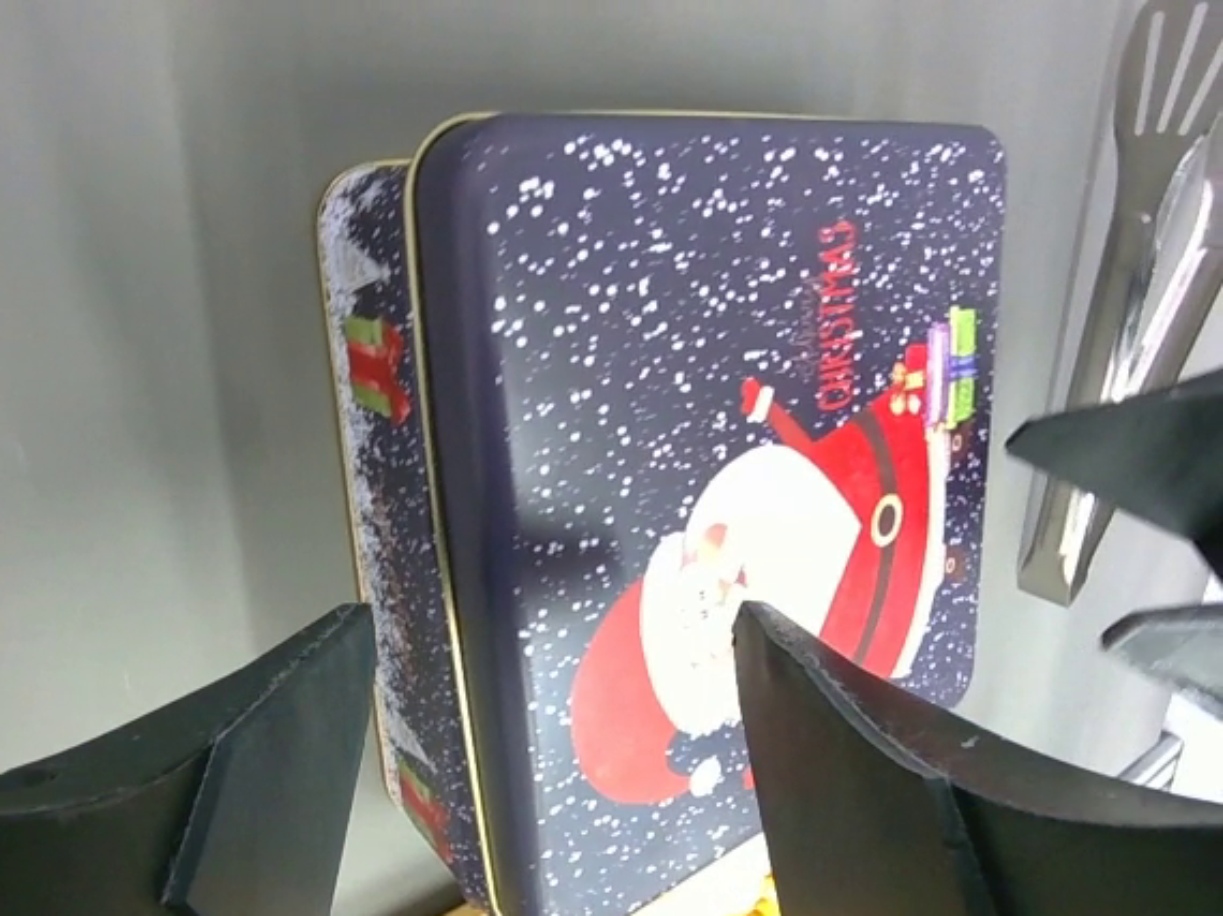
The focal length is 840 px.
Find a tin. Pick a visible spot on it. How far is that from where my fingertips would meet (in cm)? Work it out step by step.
Where the fingertips would meet: pixel (552, 624), depth: about 14.9 cm
Tin: pixel (709, 430), depth: about 16.7 cm
Forward = object depth - fingertip depth = 16.7 - 14.9 = 1.8 cm
Right of the fingertips: about 3.1 cm
Down from the fingertips: about -3.6 cm
Distance = sqrt(forward^2 + right^2 + down^2) = sqrt(1.8^2 + 3.1^2 + (-3.6)^2) = 5.1 cm
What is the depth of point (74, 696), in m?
0.172
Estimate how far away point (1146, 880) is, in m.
0.047
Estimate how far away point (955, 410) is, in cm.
21.9
